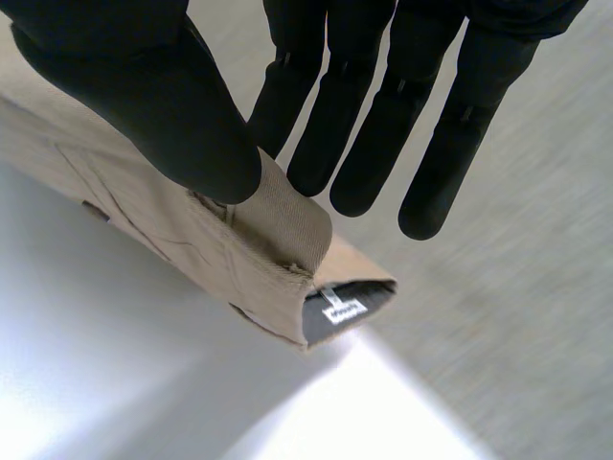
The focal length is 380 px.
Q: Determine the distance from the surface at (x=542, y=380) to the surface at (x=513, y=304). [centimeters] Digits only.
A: 11.0
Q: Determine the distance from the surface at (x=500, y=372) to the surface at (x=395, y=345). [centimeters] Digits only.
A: 14.3
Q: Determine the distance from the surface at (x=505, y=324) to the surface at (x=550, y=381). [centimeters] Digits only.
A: 9.3
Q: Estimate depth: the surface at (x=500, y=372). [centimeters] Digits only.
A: 51.2
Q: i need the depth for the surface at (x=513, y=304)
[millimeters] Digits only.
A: 493
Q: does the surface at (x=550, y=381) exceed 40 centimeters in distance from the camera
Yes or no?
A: yes
